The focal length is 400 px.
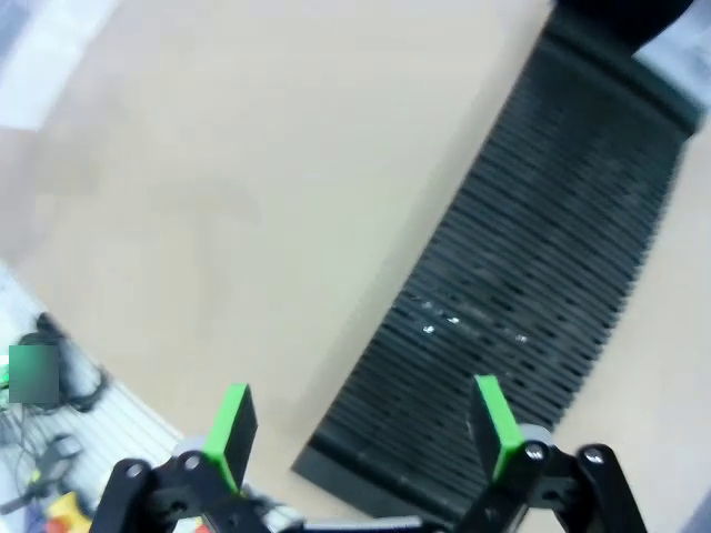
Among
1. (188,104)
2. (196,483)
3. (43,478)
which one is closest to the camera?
(196,483)

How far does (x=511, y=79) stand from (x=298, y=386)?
13.75 inches

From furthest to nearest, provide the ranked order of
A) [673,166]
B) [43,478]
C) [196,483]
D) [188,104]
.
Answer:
[43,478], [188,104], [673,166], [196,483]

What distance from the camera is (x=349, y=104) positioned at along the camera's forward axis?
13.71 inches

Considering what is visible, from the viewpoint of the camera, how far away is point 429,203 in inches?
13.27

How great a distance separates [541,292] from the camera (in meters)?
0.306

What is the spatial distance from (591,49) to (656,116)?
3.56 inches

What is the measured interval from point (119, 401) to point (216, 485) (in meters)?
0.581

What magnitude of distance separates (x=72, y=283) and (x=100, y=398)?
0.259 meters

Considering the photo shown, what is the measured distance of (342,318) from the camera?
0.346m

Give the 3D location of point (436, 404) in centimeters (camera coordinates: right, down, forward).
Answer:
(6.6, 10.7, 31.6)

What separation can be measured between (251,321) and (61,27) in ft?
1.843

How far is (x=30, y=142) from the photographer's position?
408mm

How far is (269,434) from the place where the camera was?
356 millimetres

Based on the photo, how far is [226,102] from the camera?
365 mm

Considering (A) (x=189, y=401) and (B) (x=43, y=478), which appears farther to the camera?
(B) (x=43, y=478)

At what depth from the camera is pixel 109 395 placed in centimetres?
54.4

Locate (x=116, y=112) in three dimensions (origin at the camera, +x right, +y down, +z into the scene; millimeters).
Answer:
(-283, -192, 385)

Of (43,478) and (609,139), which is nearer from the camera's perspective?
(609,139)

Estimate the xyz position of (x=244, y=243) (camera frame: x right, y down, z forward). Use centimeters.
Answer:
(-10.3, -3.0, 36.1)

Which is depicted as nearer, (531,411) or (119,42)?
(531,411)

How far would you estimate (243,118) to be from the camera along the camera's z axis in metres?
0.362

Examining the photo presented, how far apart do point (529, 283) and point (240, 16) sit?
1.322 ft
